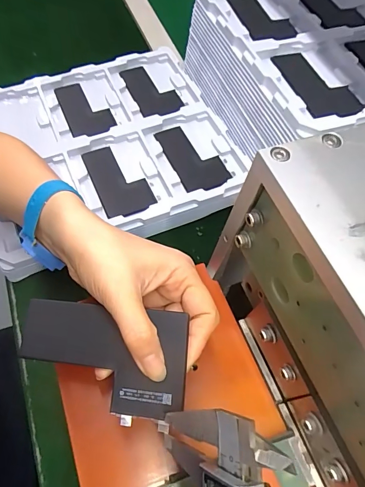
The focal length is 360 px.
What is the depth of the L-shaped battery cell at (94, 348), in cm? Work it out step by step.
Edge pixels: (19, 352), (186, 367)
Physical size ≈ 10.4 cm
Size in the image = √((186 - 19)² + (367 - 352)²) = 168 px
Distance from the camera = focal length × physical size / size in the image = 360 × 10.4 / 168 = 22.3 cm
